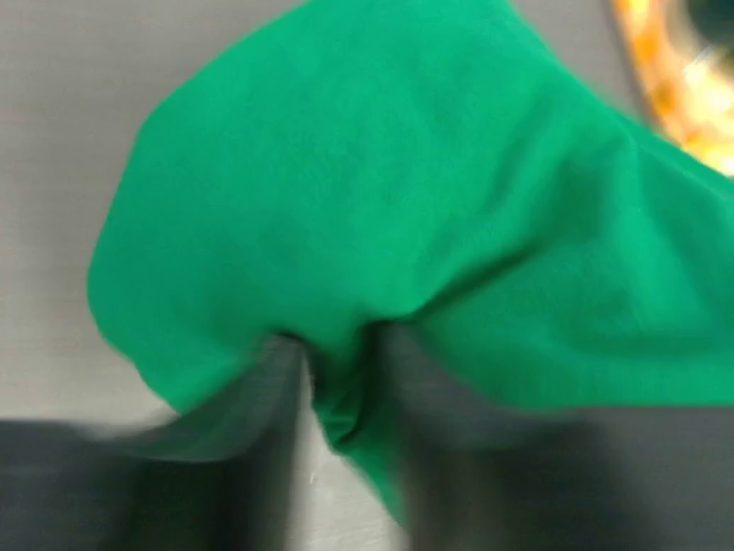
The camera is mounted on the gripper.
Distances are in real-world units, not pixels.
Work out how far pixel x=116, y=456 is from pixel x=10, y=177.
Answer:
Around 0.337 m
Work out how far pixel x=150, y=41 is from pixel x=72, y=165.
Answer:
Around 0.095 m
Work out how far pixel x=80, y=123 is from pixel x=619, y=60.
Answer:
Around 0.448 m
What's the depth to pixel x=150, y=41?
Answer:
Around 0.355 m
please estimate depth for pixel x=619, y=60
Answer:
Around 0.498 m
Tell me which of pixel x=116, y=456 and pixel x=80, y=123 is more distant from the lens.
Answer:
Pixel x=80, y=123
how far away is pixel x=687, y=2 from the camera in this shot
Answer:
Around 0.492 m
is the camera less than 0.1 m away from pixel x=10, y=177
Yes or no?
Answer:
No
